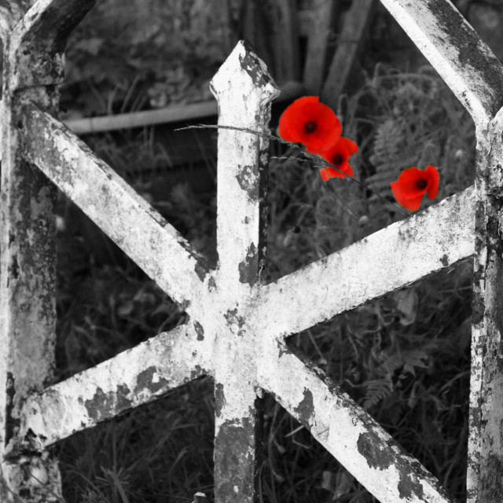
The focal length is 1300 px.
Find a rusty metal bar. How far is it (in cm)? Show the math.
Position in the image: (239, 269)
Endpoints: (233, 501), (242, 42)
Size in pixels = √((242 - 233)² + (501 - 42)²) = 459 px
Physical size ≈ 45.0 cm
Distance = focal length · physical size / size in pixels = 1300 · 45.0 / 459 = 127.5 cm
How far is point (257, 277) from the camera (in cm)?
126.6
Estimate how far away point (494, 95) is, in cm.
111.3
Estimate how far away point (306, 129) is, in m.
1.352
